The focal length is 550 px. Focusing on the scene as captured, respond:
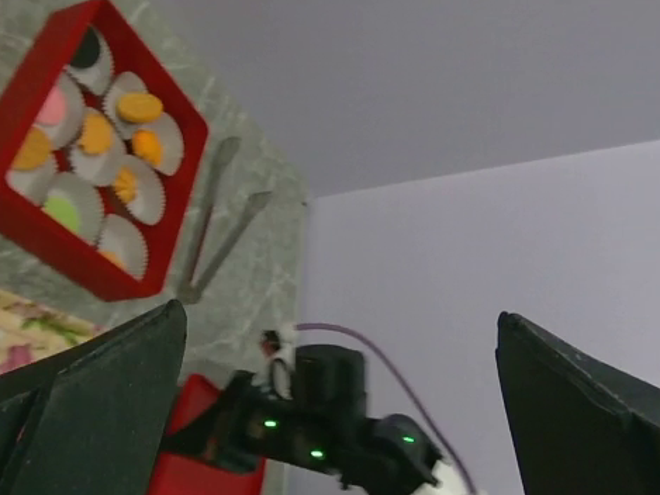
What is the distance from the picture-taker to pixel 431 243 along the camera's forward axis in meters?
1.028

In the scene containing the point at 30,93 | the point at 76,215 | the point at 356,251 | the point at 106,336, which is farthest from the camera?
the point at 356,251

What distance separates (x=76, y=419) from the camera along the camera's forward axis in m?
0.095

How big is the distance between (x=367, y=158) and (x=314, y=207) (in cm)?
18.9

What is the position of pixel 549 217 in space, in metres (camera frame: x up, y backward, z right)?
(0.054, -0.958, 0.391)

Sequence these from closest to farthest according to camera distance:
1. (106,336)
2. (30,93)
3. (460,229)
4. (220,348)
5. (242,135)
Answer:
(106,336), (30,93), (220,348), (242,135), (460,229)

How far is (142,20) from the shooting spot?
0.714 m

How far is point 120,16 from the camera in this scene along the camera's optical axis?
58.1cm

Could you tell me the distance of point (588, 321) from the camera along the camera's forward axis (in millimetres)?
867

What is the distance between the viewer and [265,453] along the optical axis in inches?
21.48

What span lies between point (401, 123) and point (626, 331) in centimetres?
50.0

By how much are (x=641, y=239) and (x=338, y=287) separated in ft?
1.776

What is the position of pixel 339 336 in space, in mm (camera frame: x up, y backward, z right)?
(-166, -1025, 20)

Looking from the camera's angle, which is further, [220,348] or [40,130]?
[220,348]

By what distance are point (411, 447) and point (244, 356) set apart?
1.270 ft

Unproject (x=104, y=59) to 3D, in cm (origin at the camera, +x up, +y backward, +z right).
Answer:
(20.2, -60.7, -24.2)

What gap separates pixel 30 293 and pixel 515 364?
19.63 inches

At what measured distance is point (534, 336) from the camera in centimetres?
11.8

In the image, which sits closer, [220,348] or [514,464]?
[220,348]

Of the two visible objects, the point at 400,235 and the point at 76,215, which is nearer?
the point at 76,215

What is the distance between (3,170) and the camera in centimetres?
44.1

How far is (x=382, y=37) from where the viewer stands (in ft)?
2.525

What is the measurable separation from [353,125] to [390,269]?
10.88 inches
